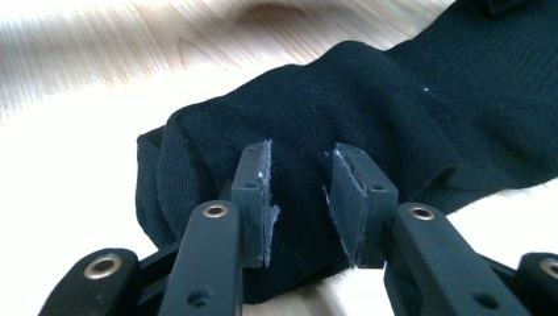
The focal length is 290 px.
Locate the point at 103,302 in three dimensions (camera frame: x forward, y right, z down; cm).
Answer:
(4.9, -3.0, 2.5)

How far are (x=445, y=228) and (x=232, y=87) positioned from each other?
111 mm

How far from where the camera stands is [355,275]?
0.089 meters

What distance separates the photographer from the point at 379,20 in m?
0.172

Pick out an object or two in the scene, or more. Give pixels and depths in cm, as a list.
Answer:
- socks (328, 124): 11.4 cm

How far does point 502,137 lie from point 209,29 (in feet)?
0.507

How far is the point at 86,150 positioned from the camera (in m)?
0.122

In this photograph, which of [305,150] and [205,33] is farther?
[205,33]

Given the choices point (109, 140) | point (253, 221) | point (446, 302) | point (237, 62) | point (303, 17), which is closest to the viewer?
point (446, 302)

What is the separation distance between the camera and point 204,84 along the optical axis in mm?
143

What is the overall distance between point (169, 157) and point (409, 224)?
0.078 meters

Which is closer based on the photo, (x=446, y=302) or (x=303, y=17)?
(x=446, y=302)

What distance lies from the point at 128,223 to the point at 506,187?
0.137m

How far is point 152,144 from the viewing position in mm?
104

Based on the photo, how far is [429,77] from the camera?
0.459 ft

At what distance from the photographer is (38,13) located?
17.4cm

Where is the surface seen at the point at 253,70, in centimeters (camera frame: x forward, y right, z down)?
(14.9, -1.3, -4.6)

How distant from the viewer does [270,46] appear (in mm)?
159
